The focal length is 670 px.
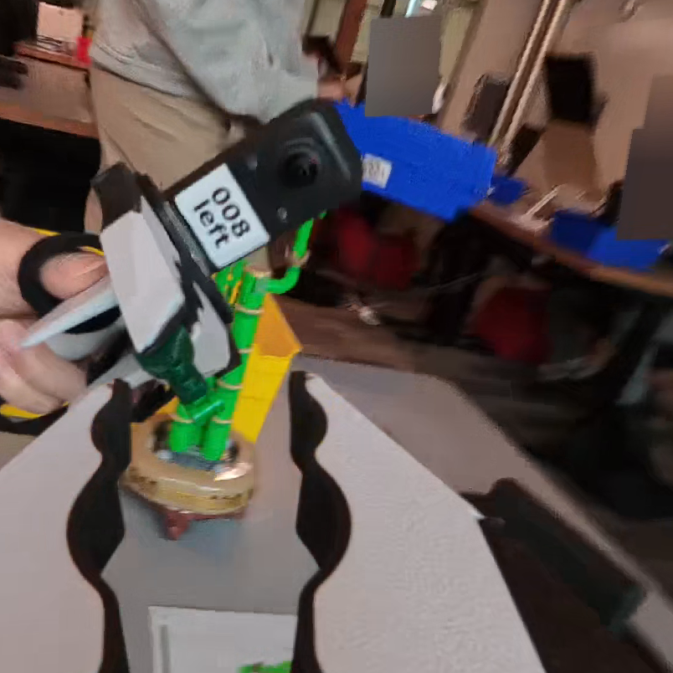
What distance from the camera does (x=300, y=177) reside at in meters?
0.31

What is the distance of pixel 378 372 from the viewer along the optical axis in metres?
0.87

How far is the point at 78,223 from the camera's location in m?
2.01

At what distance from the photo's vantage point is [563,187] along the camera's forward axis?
2.70 meters

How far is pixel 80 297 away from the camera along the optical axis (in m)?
0.22

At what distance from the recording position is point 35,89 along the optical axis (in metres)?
1.85
